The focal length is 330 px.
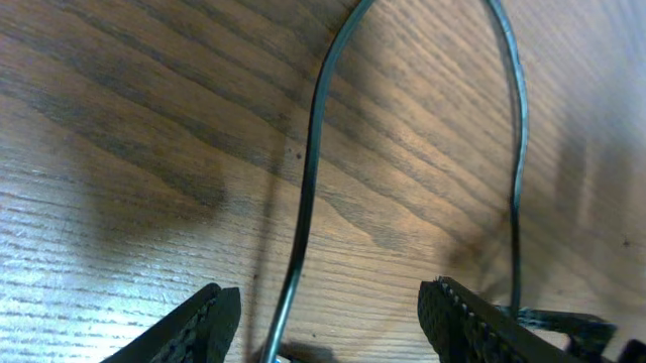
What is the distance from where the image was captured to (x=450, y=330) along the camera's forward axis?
80 millimetres

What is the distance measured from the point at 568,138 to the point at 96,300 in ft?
0.938

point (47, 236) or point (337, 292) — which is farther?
point (337, 292)

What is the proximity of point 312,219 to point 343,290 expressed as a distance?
0.041 m

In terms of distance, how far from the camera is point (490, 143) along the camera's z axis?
18.8cm

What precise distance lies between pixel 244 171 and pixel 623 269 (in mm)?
395

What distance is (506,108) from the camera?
19.1cm

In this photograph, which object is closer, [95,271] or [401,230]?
[95,271]

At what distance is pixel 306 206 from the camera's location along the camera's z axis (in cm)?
13.6

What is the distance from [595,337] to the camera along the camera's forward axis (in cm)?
19.0

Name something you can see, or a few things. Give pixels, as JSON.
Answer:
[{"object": "cable", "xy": [314, 141]}]

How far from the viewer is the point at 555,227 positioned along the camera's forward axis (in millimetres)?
243

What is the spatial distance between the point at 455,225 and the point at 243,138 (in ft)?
0.424

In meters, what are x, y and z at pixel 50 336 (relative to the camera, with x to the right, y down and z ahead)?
(-0.085, 0.048, 0.100)

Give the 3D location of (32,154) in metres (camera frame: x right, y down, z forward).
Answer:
(-0.082, -0.008, 0.091)

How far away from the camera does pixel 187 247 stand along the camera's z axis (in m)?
0.116

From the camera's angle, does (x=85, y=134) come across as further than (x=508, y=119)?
No

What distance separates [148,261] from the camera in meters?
0.110
